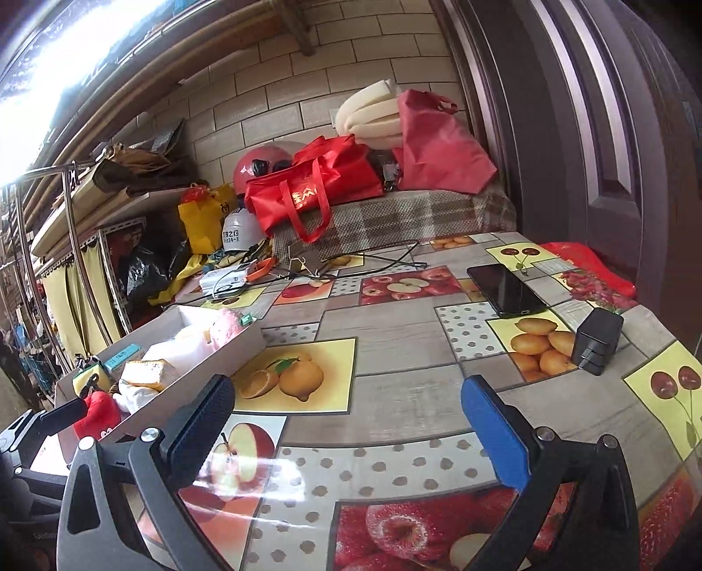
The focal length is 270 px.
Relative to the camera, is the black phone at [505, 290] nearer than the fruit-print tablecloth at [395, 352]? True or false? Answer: False.
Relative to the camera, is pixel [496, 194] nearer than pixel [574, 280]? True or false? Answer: False.
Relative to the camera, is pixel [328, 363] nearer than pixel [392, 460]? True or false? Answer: False.
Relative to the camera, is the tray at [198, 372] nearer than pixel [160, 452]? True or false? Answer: False.
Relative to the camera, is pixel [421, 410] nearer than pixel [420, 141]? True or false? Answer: True.
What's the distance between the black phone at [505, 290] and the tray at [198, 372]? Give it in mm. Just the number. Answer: 407
